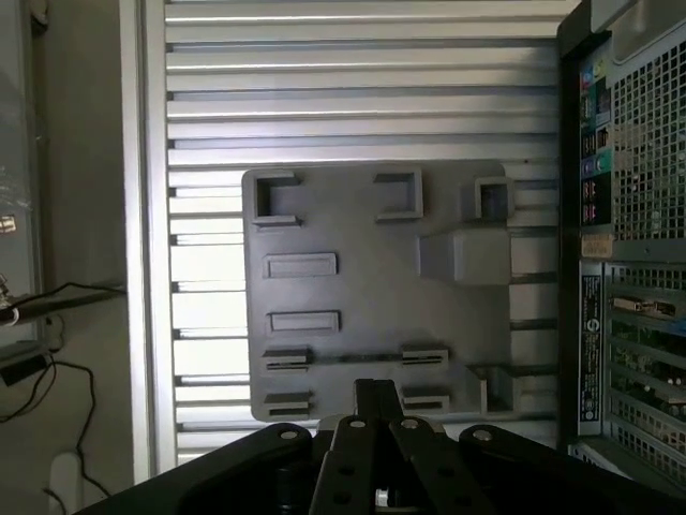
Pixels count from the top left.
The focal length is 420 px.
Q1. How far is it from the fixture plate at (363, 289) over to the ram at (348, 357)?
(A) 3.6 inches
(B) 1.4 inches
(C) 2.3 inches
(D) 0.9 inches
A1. (C)

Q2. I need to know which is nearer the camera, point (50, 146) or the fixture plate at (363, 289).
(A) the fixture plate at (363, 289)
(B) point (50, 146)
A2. (A)

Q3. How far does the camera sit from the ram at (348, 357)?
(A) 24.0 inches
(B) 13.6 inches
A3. (B)

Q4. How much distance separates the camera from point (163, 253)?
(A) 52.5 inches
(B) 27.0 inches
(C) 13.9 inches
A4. (C)

